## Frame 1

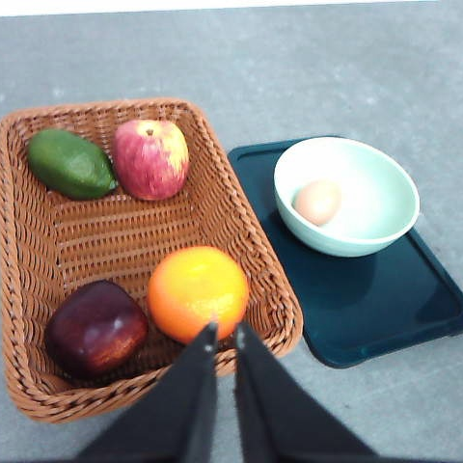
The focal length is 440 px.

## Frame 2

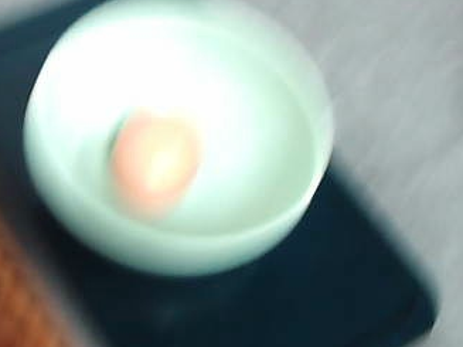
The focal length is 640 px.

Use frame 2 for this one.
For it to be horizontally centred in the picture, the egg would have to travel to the right.
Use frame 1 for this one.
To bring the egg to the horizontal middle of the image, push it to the left.
